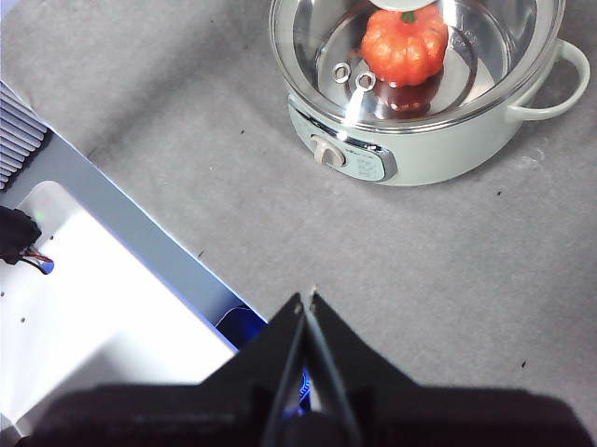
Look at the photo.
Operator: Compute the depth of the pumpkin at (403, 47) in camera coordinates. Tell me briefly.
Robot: I'd say 39 centimeters.
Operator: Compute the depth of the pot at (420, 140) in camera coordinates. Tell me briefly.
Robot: I'd say 34 centimeters.
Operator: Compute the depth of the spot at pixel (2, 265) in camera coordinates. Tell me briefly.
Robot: I'd say 53 centimeters.
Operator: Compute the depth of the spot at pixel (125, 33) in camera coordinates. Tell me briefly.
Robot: I'd say 61 centimeters.
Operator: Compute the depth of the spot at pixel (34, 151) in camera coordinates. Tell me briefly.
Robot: I'd say 157 centimeters.
